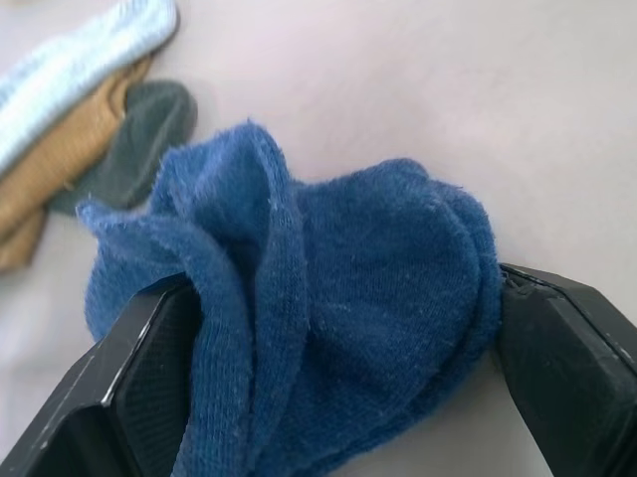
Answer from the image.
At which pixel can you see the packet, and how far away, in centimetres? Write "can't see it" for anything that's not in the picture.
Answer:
can't see it
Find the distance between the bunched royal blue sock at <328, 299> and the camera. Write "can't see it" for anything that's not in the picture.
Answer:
approximately 9 centimetres
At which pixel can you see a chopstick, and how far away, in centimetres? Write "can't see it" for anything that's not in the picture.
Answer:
can't see it
